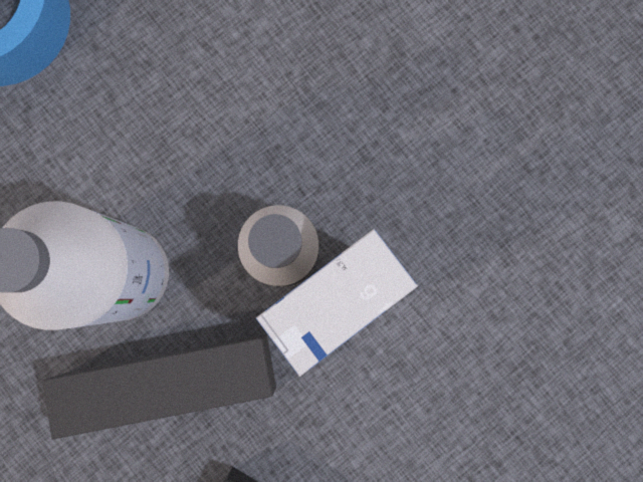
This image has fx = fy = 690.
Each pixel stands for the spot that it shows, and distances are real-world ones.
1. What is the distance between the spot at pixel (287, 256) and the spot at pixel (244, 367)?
11 cm.
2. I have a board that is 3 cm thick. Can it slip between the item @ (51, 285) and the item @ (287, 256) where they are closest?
Yep.
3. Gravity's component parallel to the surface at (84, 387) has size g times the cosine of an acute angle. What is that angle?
90 degrees.
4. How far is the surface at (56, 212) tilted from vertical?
30 degrees.
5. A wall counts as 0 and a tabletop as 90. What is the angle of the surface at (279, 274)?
26 degrees.
